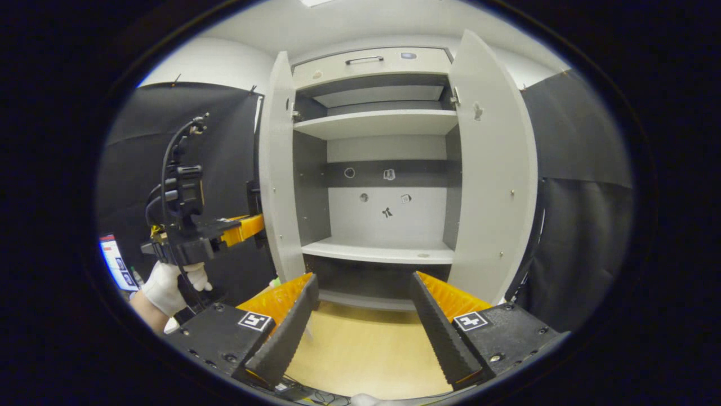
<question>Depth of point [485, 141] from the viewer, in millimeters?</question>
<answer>Estimated at 233 mm.</answer>
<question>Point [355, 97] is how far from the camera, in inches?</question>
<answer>Point [355, 97] sits about 23.6 in away.</answer>
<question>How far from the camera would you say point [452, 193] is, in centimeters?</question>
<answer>I'd estimate 58.2 cm.</answer>
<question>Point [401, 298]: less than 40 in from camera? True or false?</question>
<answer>true</answer>
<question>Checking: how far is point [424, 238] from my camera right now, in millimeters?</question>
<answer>Roughly 776 mm.</answer>
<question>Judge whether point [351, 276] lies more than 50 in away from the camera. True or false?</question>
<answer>false</answer>
